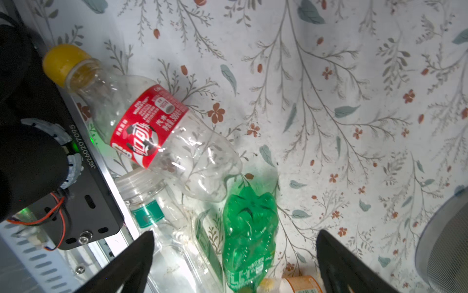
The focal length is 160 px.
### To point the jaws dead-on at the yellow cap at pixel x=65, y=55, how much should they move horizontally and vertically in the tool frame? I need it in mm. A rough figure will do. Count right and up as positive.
(-117, 89)

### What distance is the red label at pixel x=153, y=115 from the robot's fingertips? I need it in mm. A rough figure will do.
93

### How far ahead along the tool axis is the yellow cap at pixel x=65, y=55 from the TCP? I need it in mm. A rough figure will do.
66

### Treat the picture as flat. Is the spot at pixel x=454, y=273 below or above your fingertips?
below

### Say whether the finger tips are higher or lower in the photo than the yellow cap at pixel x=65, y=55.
lower

